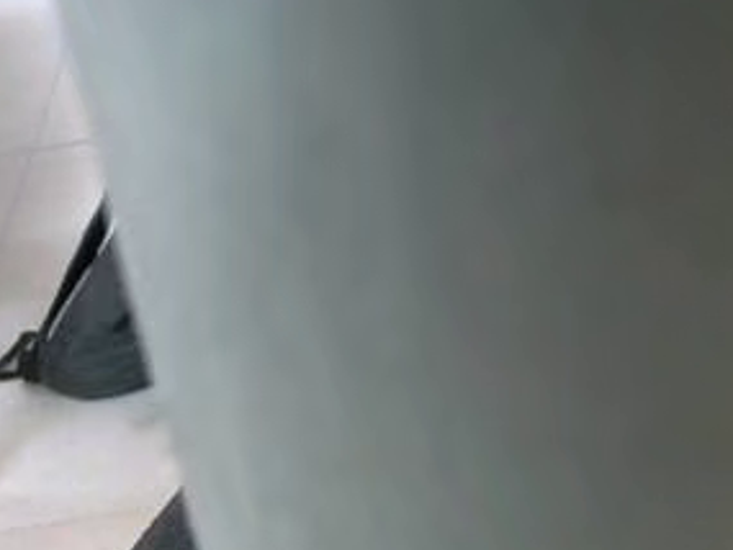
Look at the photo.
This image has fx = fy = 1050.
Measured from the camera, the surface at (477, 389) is 5.0 cm away.
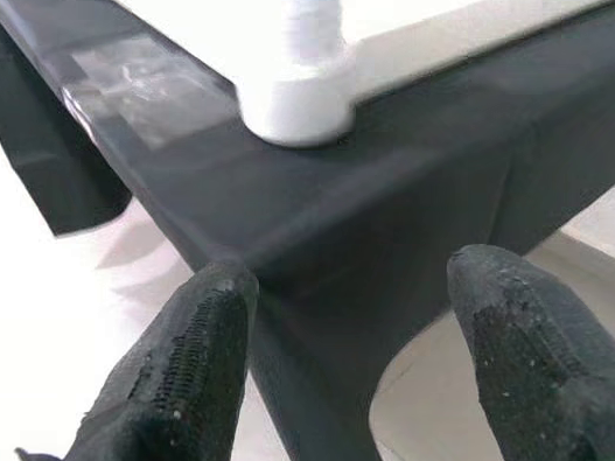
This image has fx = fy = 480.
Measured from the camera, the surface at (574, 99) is 19.2 cm away.
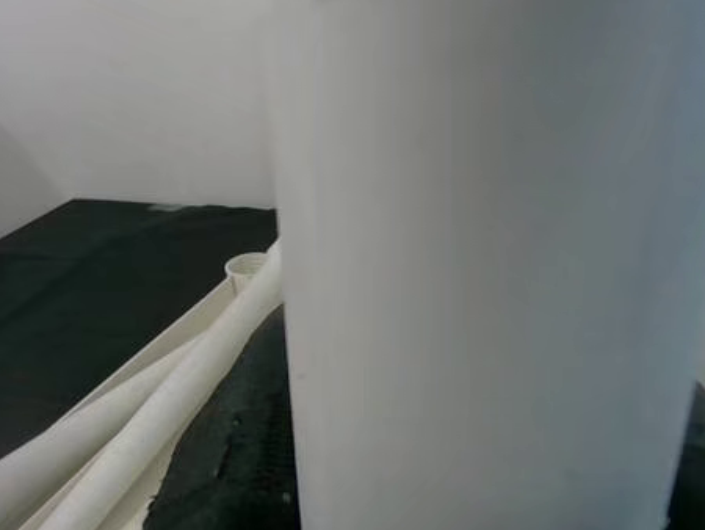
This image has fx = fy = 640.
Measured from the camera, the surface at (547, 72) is 4.4 cm away.
